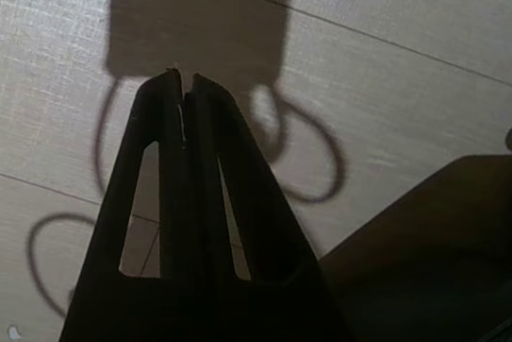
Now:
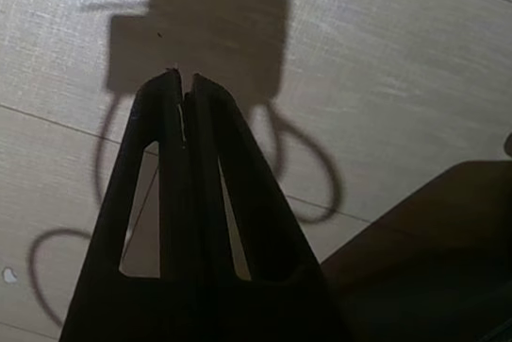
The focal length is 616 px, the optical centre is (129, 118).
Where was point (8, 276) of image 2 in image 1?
[13, 333]
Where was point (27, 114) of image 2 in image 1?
[32, 184]
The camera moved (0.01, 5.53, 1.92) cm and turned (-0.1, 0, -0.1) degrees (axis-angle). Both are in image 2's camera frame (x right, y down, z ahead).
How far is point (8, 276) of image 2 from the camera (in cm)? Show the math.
Same point in image 1: (13, 333)
Lens distortion: small
Corrected for the turn = (13, 333) rotated by (0.1, 0, 0.1) degrees = (13, 332)
Disparity in y = 332 - 276 = 56 px
Pixels from centre = 332 - 118 = 214 px
Depth = (focal length * move down - pixels from centre * move ahead) / disparity = (616 * 5.53 - 214 * 1.92) / 56 = (3406.48 - 410.88) / 56 = 2995.6 / 56 = 53.5 cm
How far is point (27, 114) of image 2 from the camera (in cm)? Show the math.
Same point in image 1: (32, 184)
Lens distortion: small
Corrected for the turn = (32, 184) rotated by (0.1, 0, 0.1) degrees = (32, 183)
Disparity in y = 183 - 114 = 69 px
Pixels from centre = 183 - 118 = 65 px
Depth = (focal length * move down - pixels from centre * move ahead) / disparity = (616 * 5.53 - 65 * 1.92) / 69 = (3406.48 - 124.8) / 69 = 3281.68 / 69 = 47.6 cm
